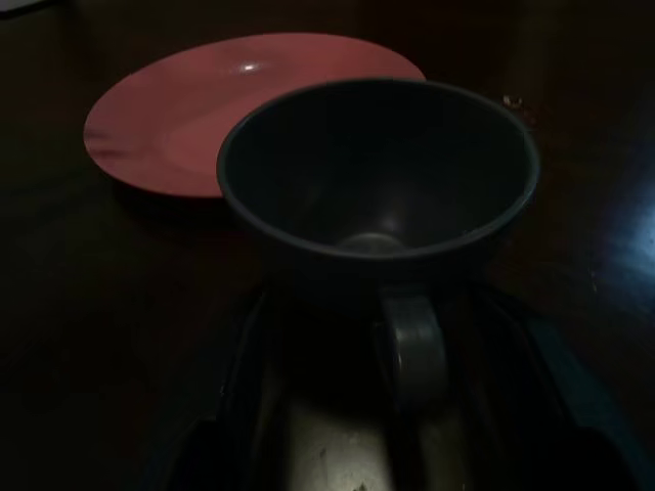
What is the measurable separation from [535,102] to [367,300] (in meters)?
0.229

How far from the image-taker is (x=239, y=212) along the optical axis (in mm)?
98

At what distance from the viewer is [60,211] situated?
0.692 ft

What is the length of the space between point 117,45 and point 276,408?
393 mm

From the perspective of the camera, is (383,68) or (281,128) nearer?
(281,128)

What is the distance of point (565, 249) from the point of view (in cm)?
17.2

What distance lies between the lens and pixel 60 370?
145 millimetres

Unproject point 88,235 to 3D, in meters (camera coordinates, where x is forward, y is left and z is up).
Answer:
(0.196, 0.114, 0.001)

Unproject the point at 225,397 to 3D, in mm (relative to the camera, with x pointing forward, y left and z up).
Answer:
(73, 18, -28)

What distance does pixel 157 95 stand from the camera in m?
0.278

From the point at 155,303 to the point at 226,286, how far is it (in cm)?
2.8

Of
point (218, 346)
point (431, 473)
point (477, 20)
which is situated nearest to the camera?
point (218, 346)

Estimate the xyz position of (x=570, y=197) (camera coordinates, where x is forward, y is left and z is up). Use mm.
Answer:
(195, -114, 19)

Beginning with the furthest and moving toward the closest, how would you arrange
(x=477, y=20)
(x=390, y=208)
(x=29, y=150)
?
(x=477, y=20) → (x=29, y=150) → (x=390, y=208)

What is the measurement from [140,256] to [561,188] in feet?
0.653

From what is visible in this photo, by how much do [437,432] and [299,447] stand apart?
1.57 inches

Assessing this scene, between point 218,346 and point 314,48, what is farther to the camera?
point 314,48

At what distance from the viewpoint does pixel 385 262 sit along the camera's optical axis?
0.297ft

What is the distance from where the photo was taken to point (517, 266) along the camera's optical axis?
0.167 m

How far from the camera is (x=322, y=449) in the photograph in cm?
11.9

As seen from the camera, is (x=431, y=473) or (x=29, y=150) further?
(x=29, y=150)

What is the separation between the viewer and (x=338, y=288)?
0.320 ft

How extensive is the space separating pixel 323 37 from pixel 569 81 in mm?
178
